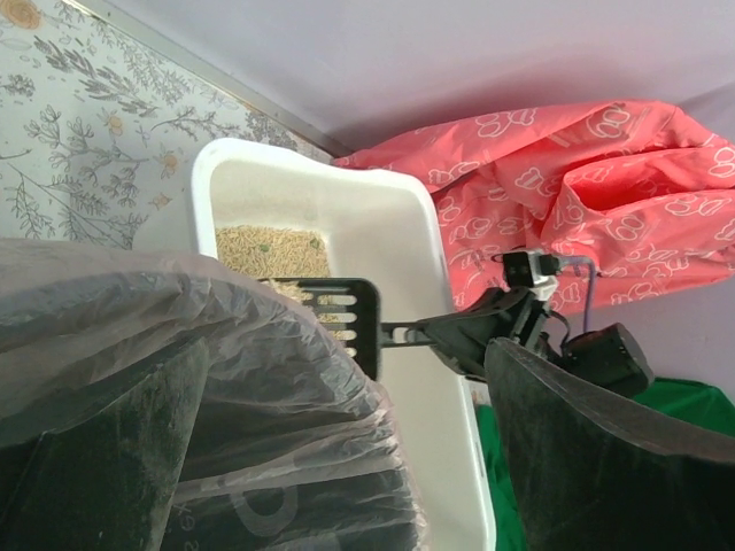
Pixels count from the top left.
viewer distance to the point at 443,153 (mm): 592
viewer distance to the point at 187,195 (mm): 319
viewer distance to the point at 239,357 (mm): 197
